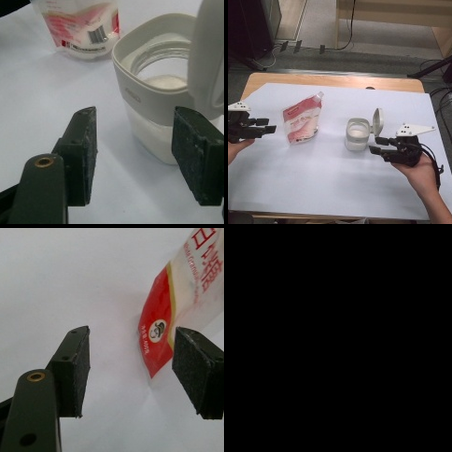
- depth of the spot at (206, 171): 0.075 m
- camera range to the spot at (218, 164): 0.074 m
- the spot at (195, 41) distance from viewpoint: 0.079 m
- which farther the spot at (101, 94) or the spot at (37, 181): the spot at (101, 94)
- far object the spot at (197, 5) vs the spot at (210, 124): the spot at (197, 5)
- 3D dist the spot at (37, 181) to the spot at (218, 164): 0.058 m
